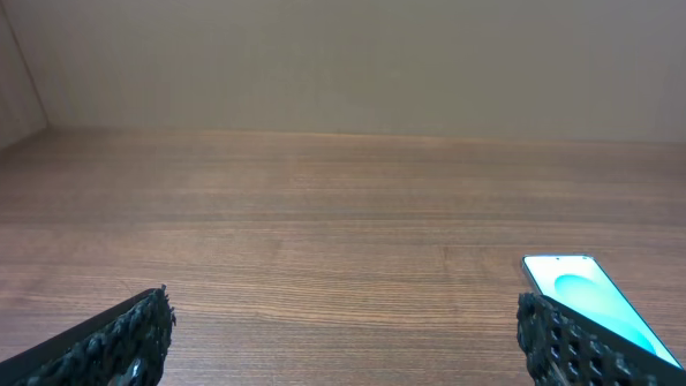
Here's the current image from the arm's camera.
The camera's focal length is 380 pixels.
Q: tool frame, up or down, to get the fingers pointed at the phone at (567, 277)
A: down
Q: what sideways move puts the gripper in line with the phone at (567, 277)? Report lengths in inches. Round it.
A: right: 8 in
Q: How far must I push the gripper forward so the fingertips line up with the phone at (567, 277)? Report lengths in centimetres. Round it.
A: 19 cm
